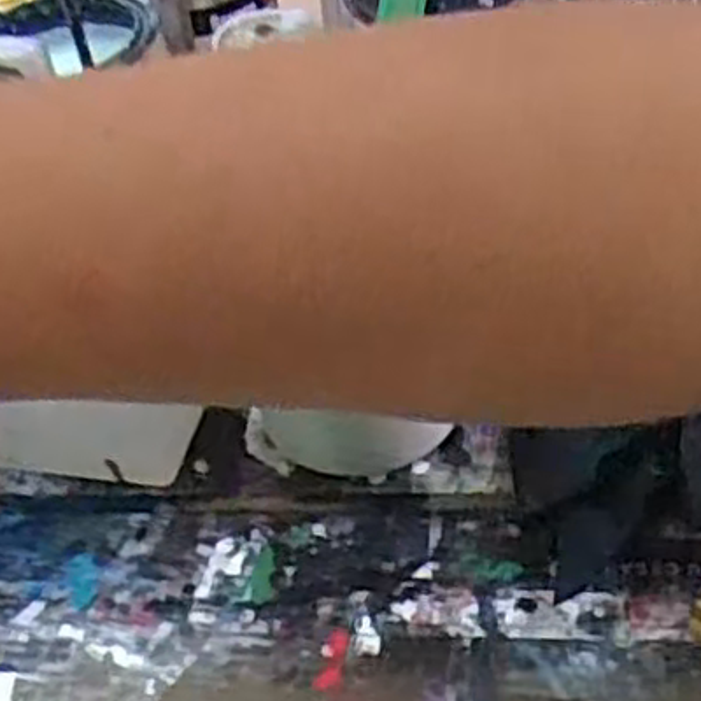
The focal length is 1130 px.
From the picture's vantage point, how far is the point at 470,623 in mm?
497

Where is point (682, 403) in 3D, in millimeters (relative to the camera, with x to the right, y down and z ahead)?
(76, 12, 251)

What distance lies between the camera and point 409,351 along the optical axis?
242 mm

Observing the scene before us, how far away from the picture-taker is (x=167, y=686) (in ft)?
1.636

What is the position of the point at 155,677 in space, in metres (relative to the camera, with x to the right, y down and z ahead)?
(-0.082, 0.140, 0.503)

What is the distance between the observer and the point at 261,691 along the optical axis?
490 millimetres

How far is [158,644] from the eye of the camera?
512 millimetres

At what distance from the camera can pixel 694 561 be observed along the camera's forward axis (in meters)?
0.498

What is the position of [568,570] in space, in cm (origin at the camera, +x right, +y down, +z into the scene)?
(9.9, 9.8, 50.3)

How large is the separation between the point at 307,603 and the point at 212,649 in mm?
45

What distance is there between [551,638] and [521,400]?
10.70 inches

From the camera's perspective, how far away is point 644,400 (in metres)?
0.249

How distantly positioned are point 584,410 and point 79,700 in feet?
1.074

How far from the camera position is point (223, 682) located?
0.498 meters

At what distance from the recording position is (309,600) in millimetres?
515
